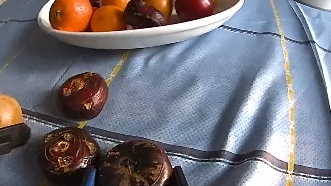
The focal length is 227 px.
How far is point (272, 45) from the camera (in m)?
0.198
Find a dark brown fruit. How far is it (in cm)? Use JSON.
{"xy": [135, 173], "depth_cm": 11.0}
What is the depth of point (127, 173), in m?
0.111
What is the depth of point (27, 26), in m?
0.324
